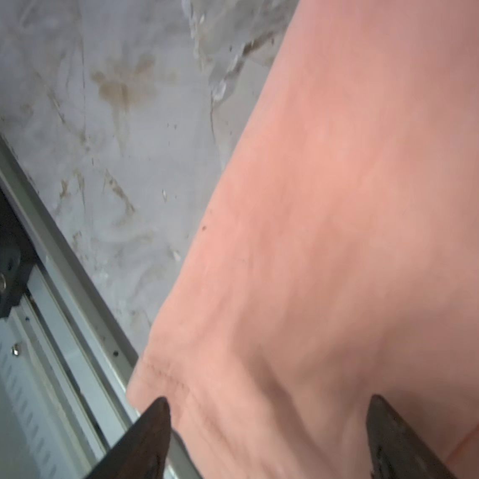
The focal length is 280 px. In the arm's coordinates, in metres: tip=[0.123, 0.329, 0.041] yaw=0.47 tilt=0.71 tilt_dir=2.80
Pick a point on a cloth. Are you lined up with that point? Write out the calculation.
Cloth: at (433, 253)
Where the gripper would land if lowered vertically: (294, 384)
Error right in the image ≈ 0.050 m
Error up in the image ≈ 0.049 m
Image right, in the arm's axes = (cos(yaw), sin(yaw)) = (cos(0.47), sin(0.47)) = (0.892, 0.453)
Image up, in the arm's axes = (-sin(yaw), cos(yaw)) = (-0.453, 0.892)
Move = error right × image right + error up × image up = 0.050 × (0.892, 0.453) + 0.049 × (-0.453, 0.892) = (0.022, 0.066) m
New position = tip + move = (0.123, 0.329) + (0.022, 0.066) = (0.145, 0.395) m
Distance to move = √(0.022² + 0.066²) = 0.070 m
Lined up (within 0.02 m)? 0.070 ≥ 0.02, so no
